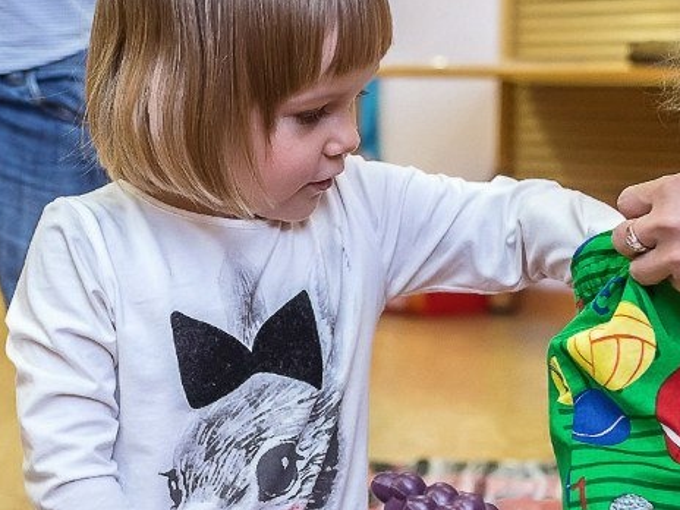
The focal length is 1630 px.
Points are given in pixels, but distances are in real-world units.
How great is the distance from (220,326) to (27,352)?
0.14m

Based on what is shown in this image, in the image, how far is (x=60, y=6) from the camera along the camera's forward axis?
1.66 m

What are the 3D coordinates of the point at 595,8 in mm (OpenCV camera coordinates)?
(601, -578, 3932)

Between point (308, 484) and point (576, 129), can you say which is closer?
point (308, 484)

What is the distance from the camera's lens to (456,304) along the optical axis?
13.5 feet

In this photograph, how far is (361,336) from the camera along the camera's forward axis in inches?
48.7

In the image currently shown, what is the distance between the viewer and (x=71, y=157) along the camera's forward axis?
5.34 ft

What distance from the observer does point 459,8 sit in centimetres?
433

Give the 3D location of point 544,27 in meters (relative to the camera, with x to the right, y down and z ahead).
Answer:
(0.50, -0.56, 4.09)

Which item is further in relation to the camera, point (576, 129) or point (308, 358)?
point (576, 129)

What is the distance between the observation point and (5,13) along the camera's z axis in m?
1.66

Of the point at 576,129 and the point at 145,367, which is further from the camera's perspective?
the point at 576,129

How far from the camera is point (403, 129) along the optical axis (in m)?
4.45

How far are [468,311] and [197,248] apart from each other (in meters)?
2.98

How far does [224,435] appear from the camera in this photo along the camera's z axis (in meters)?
1.17

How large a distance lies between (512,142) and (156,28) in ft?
9.99

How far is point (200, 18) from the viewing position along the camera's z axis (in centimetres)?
114

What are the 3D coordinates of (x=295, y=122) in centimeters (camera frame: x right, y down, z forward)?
(-3, -9, 115)

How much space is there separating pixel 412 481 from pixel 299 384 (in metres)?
0.15

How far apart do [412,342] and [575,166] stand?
2.29ft

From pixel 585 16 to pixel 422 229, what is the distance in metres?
2.78
